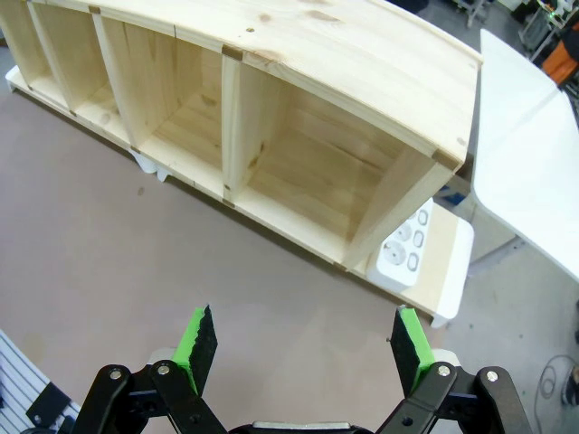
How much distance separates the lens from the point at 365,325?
1.657ft

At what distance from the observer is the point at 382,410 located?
0.451m

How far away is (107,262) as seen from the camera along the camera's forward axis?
473 millimetres

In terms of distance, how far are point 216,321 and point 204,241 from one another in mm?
130

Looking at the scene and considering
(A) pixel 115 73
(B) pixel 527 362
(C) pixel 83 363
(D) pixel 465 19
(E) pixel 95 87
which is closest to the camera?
(A) pixel 115 73

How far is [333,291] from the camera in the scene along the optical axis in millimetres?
521

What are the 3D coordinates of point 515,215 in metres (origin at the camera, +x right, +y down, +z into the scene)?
(0.598, -0.028, 0.727)

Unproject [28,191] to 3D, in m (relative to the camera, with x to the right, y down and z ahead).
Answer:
(-0.511, -0.068, 0.490)

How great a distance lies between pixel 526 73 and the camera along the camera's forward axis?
1.137m

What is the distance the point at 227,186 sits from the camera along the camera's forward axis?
17.67 inches

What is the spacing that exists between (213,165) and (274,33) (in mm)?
277

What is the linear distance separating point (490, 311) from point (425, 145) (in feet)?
5.915

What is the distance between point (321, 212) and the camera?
19.61 inches

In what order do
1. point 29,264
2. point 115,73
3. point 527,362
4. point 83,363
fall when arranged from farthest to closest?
point 527,362
point 29,264
point 83,363
point 115,73

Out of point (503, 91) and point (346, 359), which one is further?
point (503, 91)

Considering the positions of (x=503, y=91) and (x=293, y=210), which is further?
(x=503, y=91)

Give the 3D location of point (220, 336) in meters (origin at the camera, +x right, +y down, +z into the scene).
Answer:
(-0.104, 0.165, 0.462)

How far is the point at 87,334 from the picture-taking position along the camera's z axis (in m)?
0.420

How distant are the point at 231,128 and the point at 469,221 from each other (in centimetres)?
187.2

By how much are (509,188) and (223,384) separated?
2.775ft

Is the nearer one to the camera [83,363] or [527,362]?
[83,363]

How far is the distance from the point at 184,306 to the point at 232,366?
116 millimetres

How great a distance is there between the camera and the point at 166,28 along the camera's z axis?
0.813 feet
